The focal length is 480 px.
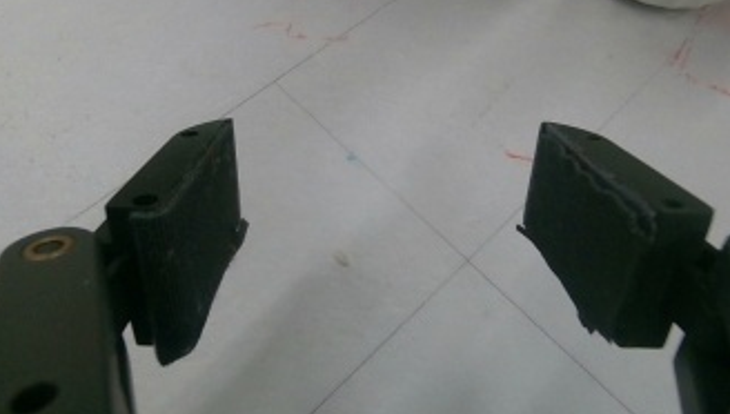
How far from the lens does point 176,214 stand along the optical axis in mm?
78

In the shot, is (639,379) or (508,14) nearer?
(639,379)

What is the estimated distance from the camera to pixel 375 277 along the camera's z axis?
0.468ft

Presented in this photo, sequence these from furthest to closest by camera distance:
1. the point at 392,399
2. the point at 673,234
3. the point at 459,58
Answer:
the point at 459,58
the point at 392,399
the point at 673,234

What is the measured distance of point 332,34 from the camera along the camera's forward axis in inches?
7.25

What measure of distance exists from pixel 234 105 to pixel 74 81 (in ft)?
0.20

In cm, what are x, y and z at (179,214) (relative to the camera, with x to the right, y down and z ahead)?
(-3.1, 0.1, 7.9)

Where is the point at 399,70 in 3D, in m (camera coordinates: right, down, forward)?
(0.013, -0.050, 0.177)

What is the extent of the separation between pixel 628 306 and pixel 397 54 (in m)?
0.13

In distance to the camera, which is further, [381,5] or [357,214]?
[381,5]

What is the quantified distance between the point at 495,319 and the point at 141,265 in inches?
3.83

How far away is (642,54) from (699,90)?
0.02 meters

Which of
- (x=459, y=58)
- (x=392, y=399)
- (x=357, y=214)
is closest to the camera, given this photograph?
(x=392, y=399)

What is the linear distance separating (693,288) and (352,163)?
104 mm

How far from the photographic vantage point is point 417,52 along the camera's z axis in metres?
0.18

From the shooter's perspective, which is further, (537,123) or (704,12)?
(704,12)

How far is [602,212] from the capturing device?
0.09m

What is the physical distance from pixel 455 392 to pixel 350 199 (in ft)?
0.21

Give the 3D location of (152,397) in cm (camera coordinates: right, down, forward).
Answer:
(-5.6, 5.0, 12.6)

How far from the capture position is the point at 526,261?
5.74 inches

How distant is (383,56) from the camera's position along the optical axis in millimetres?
180

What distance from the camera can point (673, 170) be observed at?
0.16 metres

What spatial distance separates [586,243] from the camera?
0.295 ft
